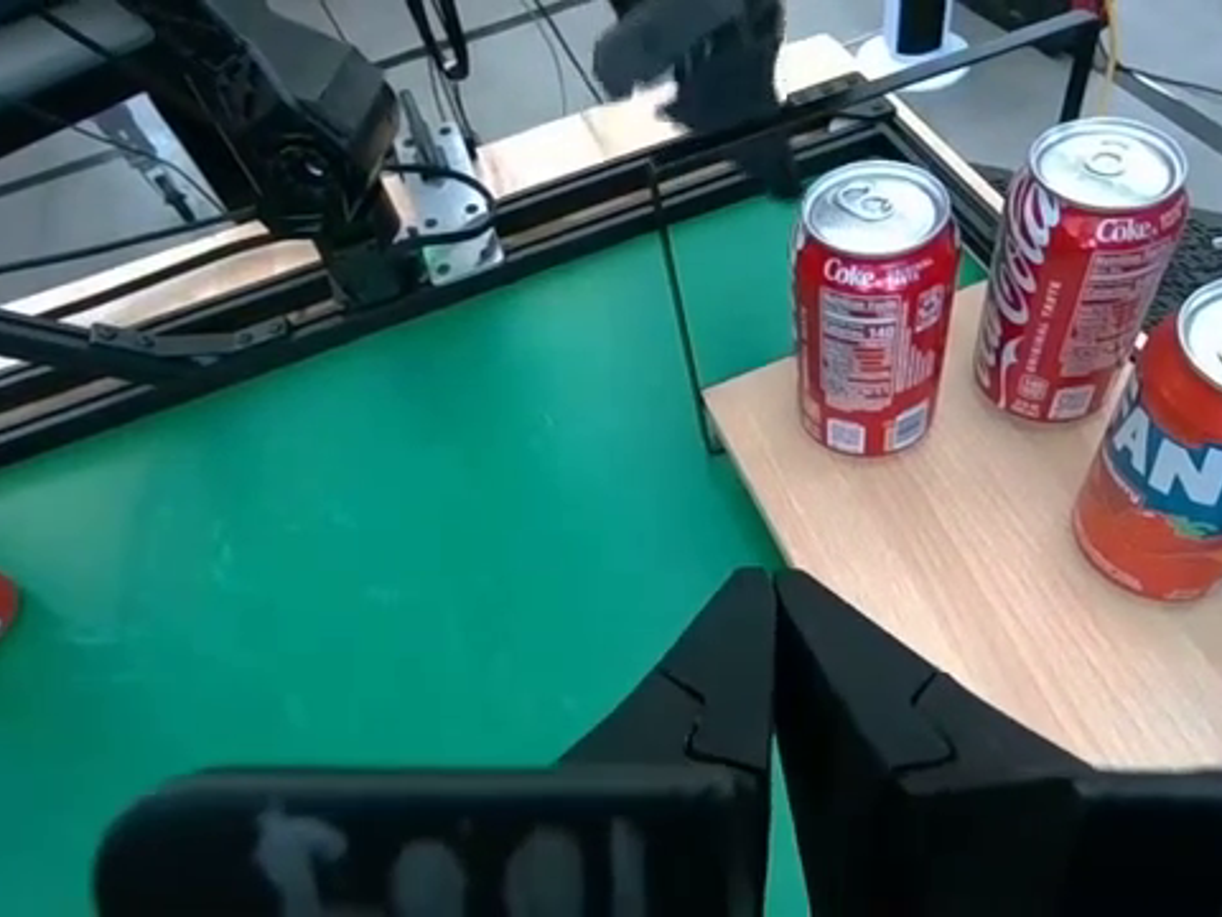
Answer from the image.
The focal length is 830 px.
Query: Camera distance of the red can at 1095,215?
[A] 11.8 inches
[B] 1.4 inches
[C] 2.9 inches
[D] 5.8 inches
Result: [A] 11.8 inches
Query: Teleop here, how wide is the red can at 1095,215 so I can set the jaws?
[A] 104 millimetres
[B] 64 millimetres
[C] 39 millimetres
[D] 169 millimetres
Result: [B] 64 millimetres
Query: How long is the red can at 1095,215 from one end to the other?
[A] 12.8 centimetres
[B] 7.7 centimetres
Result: [A] 12.8 centimetres
